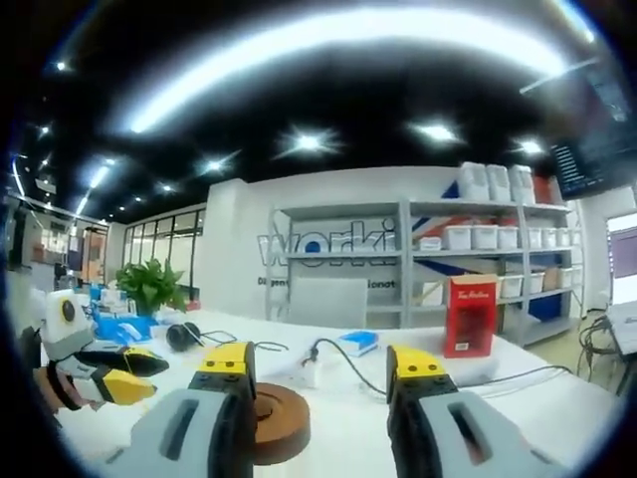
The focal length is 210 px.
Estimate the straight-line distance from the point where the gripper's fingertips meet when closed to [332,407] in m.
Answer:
0.340

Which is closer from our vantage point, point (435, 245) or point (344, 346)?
point (344, 346)

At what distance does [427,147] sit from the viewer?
250.0cm

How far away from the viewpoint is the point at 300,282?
4.067 ft

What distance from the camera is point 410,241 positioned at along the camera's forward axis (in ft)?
6.460

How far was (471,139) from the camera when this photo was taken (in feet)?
7.045

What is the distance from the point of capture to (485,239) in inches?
69.88

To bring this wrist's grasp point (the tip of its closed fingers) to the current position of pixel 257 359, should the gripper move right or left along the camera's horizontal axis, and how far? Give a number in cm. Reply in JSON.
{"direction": "left", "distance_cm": 23.1}

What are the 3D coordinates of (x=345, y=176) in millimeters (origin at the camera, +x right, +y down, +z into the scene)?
(259, -1009, 2971)

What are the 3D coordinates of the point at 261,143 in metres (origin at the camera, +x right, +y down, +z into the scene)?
(-0.920, -1.398, 2.552)

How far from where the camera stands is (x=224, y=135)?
226.7 centimetres

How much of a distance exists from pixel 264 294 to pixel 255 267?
435mm

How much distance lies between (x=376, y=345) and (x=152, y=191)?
496.7 centimetres

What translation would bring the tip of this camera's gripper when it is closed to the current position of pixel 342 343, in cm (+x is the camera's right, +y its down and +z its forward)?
(3.8, 27.2, 52.6)

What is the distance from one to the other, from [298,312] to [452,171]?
2.882m

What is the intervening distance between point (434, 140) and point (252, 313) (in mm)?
3632

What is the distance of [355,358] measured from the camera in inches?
24.00

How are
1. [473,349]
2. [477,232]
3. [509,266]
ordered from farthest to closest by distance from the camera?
1. [509,266]
2. [477,232]
3. [473,349]

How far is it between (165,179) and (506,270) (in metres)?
5.867

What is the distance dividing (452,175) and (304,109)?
223.8cm

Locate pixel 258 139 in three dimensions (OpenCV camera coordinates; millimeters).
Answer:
(-937, -1417, 2460)

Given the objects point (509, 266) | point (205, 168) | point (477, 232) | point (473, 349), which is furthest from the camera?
point (205, 168)

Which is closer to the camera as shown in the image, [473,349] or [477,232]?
[473,349]

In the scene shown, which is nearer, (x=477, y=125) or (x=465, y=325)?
(x=465, y=325)

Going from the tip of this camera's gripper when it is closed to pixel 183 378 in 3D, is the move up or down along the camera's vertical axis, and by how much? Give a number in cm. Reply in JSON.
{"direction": "down", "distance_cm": 27.0}

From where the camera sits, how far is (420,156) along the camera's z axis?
2.710 metres

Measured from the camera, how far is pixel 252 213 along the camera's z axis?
3.243 meters
